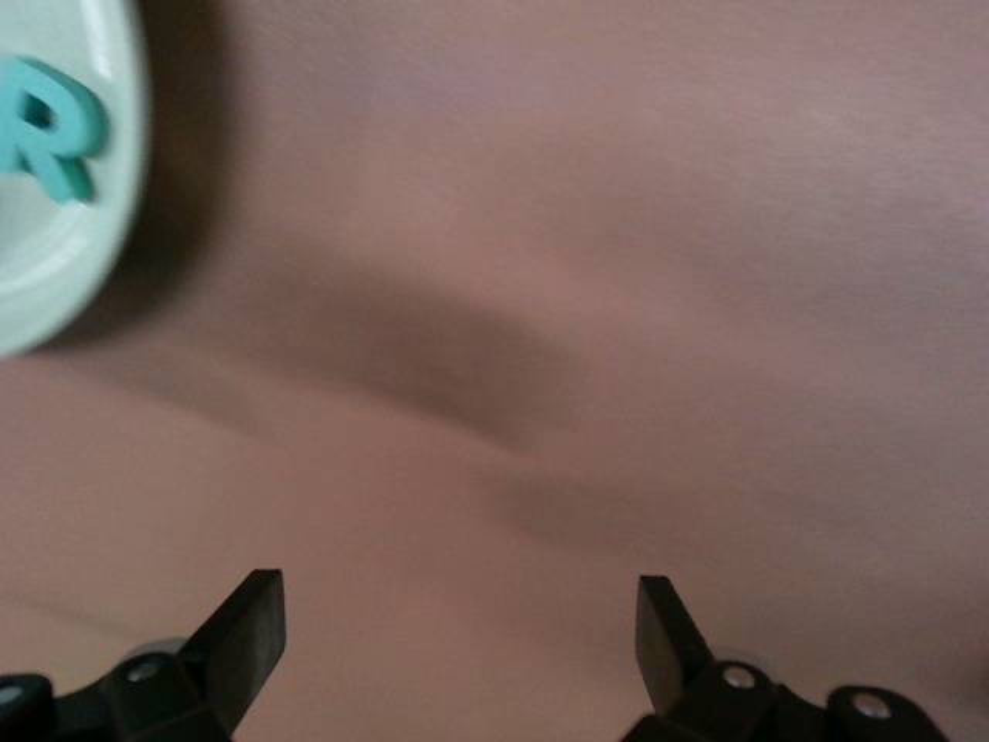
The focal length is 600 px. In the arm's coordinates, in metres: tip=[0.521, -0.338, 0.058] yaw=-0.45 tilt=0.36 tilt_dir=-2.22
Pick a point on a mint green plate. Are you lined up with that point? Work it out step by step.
Mint green plate: at (59, 248)
Going straight down, the gripper lands at: (484, 470)
Offset right in the picture ≈ -0.129 m
Offset up in the picture ≈ 0.086 m
Picture right, in the arm's axes = (cos(yaw), sin(yaw)) = (cos(-0.45), sin(-0.45)) = (0.900, -0.435)
Picture up, in the arm's axes = (-sin(yaw), cos(yaw)) = (0.435, 0.900)
Move = offset right * picture right + offset up * picture up = -0.129 * (0.900, -0.435) + 0.086 * (0.435, 0.900) = (-0.079, 0.134) m
Goal = tip + move = (0.521, -0.338) + (-0.079, 0.134) = (0.442, -0.204) m
Length of the move = sqrt((-0.079)^2 + 0.134^2) = 0.156 m
Lined up (within 0.02 m)? 0.156 >= 0.02, so no
